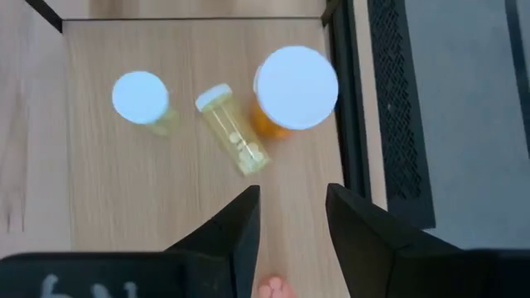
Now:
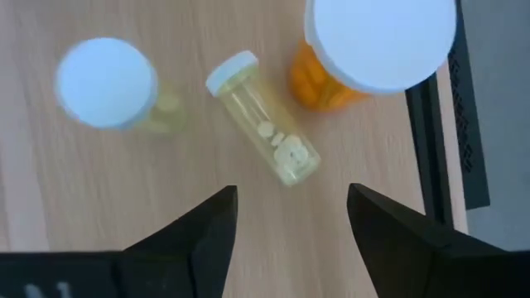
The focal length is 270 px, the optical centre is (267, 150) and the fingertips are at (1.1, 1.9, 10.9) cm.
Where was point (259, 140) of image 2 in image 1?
[229, 144]
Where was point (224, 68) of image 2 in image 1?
[208, 93]
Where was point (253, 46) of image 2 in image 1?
[229, 82]
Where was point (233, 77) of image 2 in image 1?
[214, 100]
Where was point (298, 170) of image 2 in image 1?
[255, 166]
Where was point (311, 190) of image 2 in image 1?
[264, 181]
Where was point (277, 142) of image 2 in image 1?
[242, 147]
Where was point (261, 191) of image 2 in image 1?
[228, 179]
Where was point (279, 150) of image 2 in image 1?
[243, 152]
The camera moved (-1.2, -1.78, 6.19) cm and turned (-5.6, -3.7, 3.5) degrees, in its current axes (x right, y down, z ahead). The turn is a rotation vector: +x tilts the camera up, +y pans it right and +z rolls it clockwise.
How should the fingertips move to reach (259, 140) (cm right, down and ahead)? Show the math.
Same point in image 1: (229, 144)
Lens distortion: small
With the camera's turn undone = (229, 144) rotated by (5.6, 3.7, -3.5) degrees = (245, 119)
Disparity in y = 119 − 140 = -21 px
Pixels from centre = 119 − 150 = -31 px
Depth = (focal length × move down − pixels from centre × move ahead) / disparity = (270 × (-1.78) − (-31) × 6.19) / (-21) = (-480.6 − (-191.89)) / (-21) = -288.71 / (-21) = 13.7 cm
Right of the camera = (x − centre x) × depth / focal length = (259 − 267) × 13.7 / 270 = -0.4 cm
Down from the camera = (y − centre y) × depth / focal length = (140 − 150) × 13.7 / 270 = -0.5 cm
Offset = (right, down, depth) − fingertips = (-0.4, -0.5, 13.7) − (1.1, 1.9, 10.9) = (-1.5, -2.4, 2.8) cm
Is that point where the fingertips would close? no
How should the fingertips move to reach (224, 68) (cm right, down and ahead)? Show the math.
Same point in image 1: (208, 93)
Lens distortion: small
With the camera's turn undone = (208, 93) rotated by (5.6, 3.7, -3.5) degrees = (221, 69)
Disparity in x = 221 − 224 = -3 px, too small to triangulate
Depth by eye ≈ 11.8 cm
Right of the camera = (x − centre x) × depth / focal length = (224 − 267) × 11.8 / 270 = -1.9 cm
Down from the camera = (y − centre y) × depth / focal length = (68 − 150) × 11.8 / 270 = -3.6 cm
Offset = (right, down, depth) − fingertips = (-1.9, -3.6, 11.8) − (1.1, 1.9, 10.9) = (-3.0, -5.5, 0.9) cm
Is that point where the fingertips would close? no
